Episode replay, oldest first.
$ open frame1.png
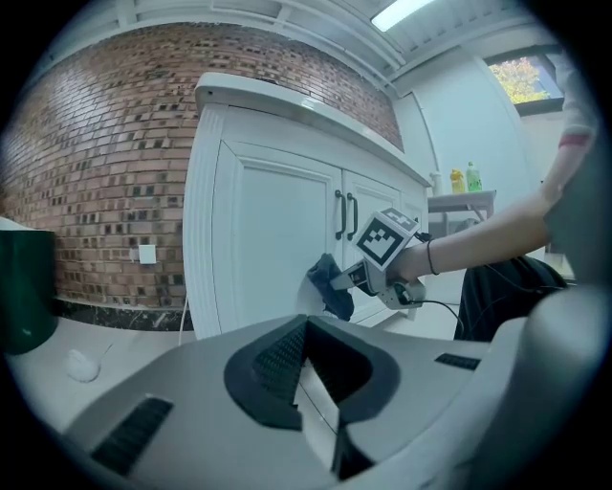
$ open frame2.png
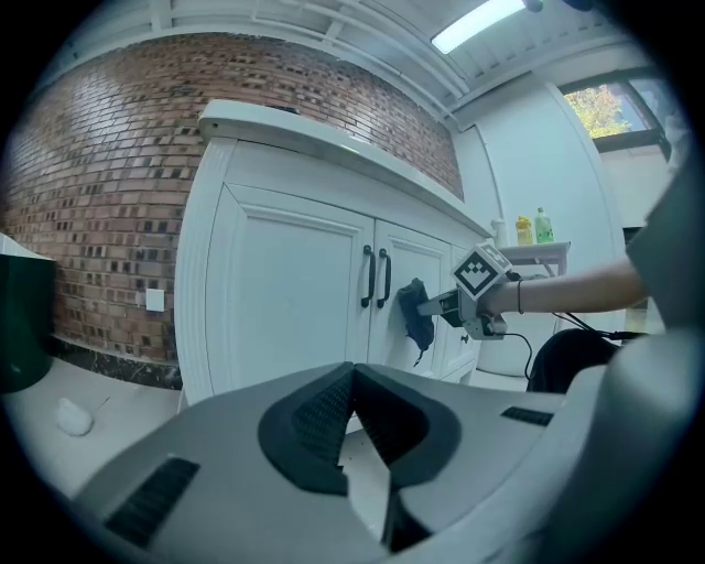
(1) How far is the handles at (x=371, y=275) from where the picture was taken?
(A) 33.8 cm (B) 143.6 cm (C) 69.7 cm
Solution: (A)
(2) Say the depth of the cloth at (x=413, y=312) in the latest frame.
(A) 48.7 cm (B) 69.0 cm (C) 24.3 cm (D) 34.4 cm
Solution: (D)
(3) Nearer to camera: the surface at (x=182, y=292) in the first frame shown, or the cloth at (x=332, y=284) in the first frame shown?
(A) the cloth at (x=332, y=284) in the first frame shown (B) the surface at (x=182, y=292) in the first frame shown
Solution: (A)
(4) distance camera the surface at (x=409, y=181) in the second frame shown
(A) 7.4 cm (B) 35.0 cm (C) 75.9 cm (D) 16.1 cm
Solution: (B)
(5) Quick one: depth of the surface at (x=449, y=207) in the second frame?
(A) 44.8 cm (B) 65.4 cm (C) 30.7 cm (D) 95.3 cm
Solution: (A)
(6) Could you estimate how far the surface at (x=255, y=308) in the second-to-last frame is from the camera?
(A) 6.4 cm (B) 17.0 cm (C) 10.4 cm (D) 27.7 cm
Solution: (D)
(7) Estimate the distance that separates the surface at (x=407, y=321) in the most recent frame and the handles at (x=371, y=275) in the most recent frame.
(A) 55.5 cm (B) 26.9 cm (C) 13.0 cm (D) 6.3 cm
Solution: (C)
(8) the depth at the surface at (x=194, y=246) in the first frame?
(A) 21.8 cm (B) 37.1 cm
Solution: (A)
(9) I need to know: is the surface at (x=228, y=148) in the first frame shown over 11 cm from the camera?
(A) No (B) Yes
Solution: (B)
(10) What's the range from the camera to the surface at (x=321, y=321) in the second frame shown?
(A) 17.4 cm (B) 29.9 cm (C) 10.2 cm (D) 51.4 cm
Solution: (B)
